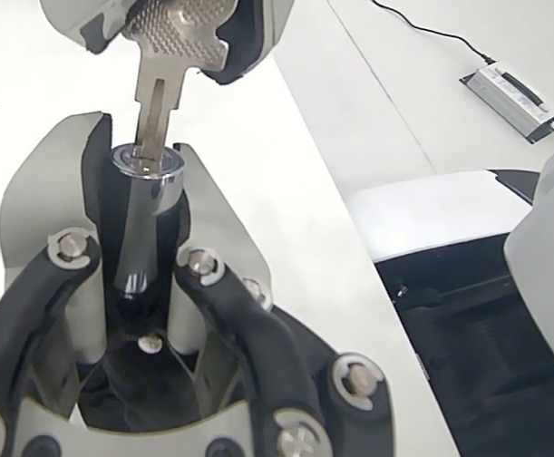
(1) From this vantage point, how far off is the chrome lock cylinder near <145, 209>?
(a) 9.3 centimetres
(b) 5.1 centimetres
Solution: (a)
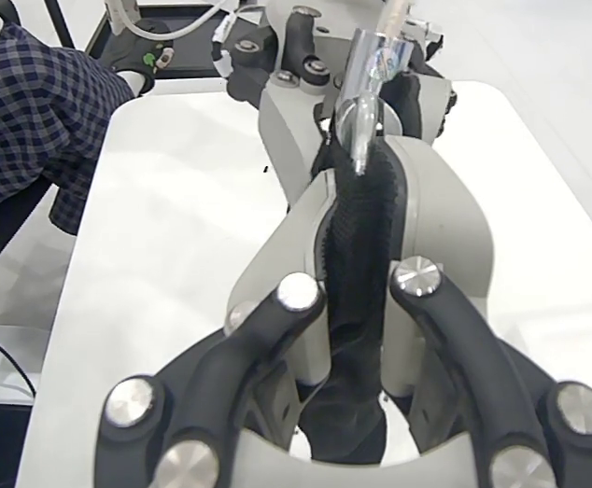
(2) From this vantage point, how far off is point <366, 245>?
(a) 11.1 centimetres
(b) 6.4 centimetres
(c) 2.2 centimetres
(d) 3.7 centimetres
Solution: (a)
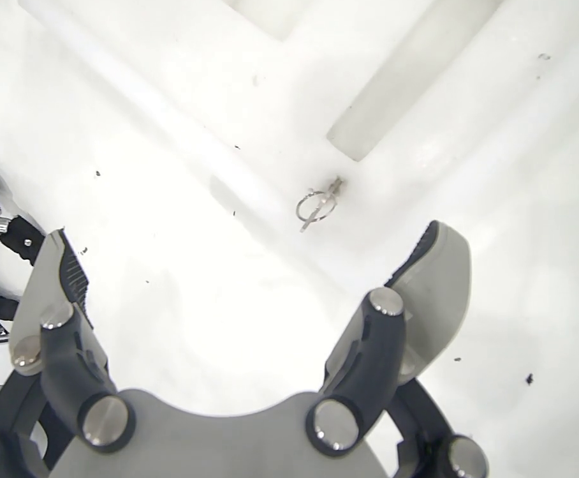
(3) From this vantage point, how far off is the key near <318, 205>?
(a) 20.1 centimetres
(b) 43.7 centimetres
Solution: (a)
